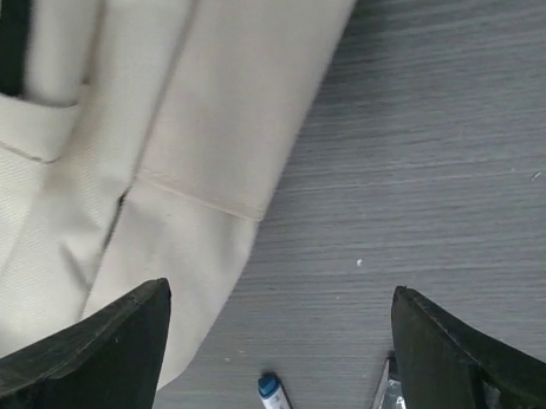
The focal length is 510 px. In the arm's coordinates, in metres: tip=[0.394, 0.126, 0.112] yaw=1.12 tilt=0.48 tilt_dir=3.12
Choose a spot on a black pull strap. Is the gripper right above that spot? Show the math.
Black pull strap: at (4, 70)
Spot straight below the gripper: (325, 186)
Error right in the image ≈ -0.086 m
Error up in the image ≈ 0.060 m
Image right, in the arm's axes = (cos(yaw), sin(yaw)) = (cos(1.12), sin(1.12)) = (0.436, 0.900)
Image up, in the arm's axes = (-sin(yaw), cos(yaw)) = (-0.900, 0.436)
Move = error right * image right + error up * image up = -0.086 * (0.436, 0.900) + 0.060 * (-0.900, 0.436) = (-0.091, -0.051) m
New position = tip + move = (0.394, 0.126) + (-0.091, -0.051) = (0.303, 0.075) m
Length of the move = sqrt((-0.091)^2 + (-0.051)^2) = 0.104 m
Lined up (within 0.02 m)? 0.104 >= 0.02, so no
